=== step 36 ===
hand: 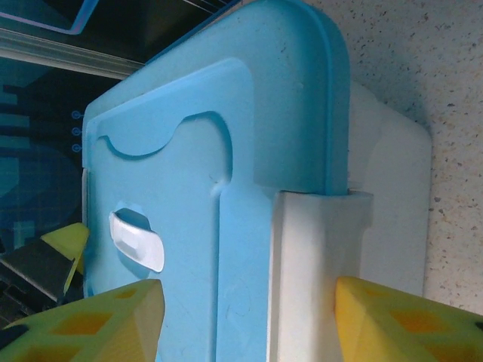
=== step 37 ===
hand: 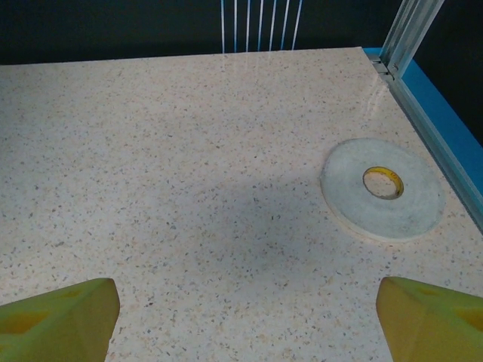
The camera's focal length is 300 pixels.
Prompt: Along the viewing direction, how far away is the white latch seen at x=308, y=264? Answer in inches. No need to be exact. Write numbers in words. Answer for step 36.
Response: Four inches.

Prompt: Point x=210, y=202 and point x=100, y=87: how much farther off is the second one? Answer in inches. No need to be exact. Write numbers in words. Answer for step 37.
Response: Four inches.

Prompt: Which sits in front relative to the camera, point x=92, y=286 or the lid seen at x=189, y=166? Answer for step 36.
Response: The lid seen at x=189, y=166.

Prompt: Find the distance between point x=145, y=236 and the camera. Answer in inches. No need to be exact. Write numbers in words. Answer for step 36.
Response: Eight inches.

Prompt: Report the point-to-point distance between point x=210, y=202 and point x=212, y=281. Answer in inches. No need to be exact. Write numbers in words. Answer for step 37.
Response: Three inches.

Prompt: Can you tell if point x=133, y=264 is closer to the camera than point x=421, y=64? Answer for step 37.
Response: Yes.

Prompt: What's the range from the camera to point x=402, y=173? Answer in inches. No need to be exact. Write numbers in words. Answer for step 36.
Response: Seven inches.

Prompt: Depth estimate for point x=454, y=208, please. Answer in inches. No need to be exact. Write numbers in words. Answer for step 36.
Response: Eight inches.

